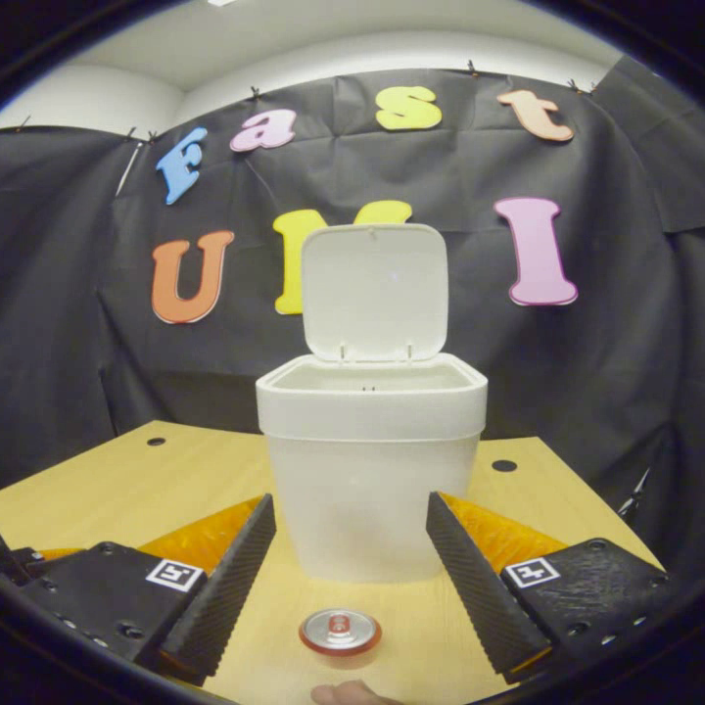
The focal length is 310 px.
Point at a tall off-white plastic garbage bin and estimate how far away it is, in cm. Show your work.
Pixel: (372, 407)
Edge pixels: (258, 403), (485, 403)
Size in pixels = 485 - 258 = 227 px
Physical size ≈ 18.4 cm
Depth = focal length * physical size / size in pixels = 310 * 18.4 / 227 = 25.1 cm
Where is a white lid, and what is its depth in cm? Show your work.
Pixel: (372, 265)
Edge pixels: (303, 292), (447, 292)
Size in pixels = 447 - 303 = 144 px
Physical size ≈ 19.3 cm
Depth = focal length * physical size / size in pixels = 310 * 19.3 / 144 = 41.5 cm
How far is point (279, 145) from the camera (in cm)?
71.4
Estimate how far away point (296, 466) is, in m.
0.258
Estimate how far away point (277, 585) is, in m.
0.302
